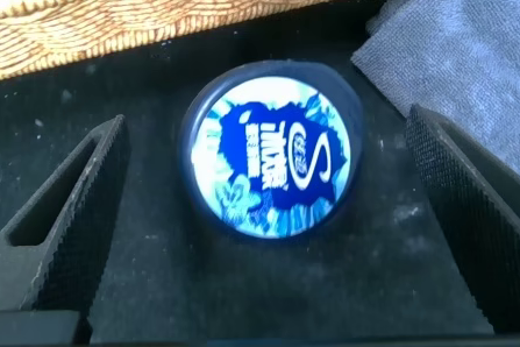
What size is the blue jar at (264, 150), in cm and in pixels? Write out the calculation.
True size: about 4.6 cm
Edge pixels: (180, 150), (361, 150)
Size in pixels = 361 - 180 = 181 px
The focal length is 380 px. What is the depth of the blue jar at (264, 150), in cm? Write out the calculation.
Distance from the camera = focal length * true size / size in pixels = 380 * 4.6 / 181 = 9.7 cm
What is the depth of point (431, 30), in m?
0.154
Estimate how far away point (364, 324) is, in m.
0.174
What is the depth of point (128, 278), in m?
0.167
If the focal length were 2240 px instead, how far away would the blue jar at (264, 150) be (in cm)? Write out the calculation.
Distance from the camera = focal length * true size / size in pixels = 2240 * 4.6 / 181 = 56.9 cm
